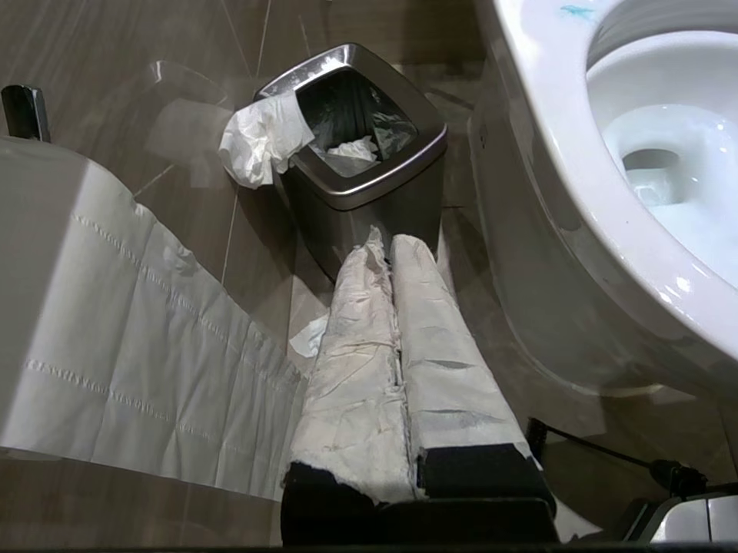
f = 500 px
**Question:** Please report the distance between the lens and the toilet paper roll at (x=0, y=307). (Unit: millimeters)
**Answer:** Around 141 millimeters

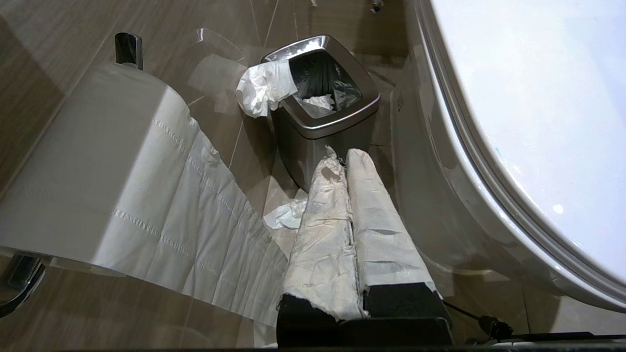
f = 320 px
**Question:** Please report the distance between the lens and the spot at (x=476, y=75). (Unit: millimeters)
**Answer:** Around 389 millimeters

